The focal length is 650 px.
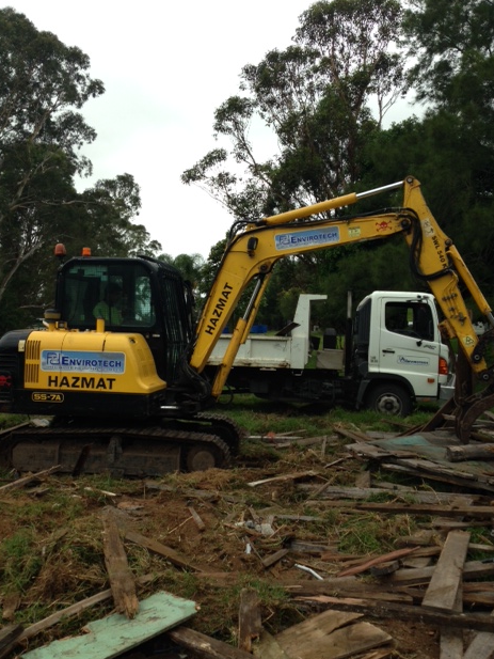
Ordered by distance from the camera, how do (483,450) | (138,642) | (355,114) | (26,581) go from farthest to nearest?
(355,114)
(483,450)
(26,581)
(138,642)

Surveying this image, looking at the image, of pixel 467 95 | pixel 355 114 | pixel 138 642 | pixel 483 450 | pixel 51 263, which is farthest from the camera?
pixel 51 263

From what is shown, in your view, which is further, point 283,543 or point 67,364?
point 67,364

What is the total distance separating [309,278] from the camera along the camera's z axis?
30.4 meters

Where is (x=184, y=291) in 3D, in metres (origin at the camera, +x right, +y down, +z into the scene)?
(-0.94, -0.58, 9.77)

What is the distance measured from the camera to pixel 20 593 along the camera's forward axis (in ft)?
15.8

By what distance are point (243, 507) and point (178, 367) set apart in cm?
289

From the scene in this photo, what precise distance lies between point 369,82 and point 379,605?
30.6 meters

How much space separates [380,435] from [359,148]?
22614 millimetres

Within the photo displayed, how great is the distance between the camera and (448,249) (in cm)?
845

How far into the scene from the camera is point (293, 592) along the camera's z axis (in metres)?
4.81

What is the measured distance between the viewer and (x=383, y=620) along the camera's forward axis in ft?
14.7

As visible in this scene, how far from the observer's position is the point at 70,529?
5.64 m

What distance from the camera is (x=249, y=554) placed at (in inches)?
216

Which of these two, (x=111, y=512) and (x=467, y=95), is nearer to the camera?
(x=111, y=512)

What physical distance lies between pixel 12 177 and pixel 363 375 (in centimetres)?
3023

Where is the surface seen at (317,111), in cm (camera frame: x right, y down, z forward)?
(328, -1015, 3046)

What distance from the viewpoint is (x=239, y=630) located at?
4.27 m

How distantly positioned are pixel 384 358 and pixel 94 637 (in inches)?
375

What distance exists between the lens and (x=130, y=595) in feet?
15.1

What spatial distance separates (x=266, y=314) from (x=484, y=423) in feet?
114

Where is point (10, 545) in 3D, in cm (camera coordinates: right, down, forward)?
(-196, 179, 539)

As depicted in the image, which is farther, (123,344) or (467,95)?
(467,95)
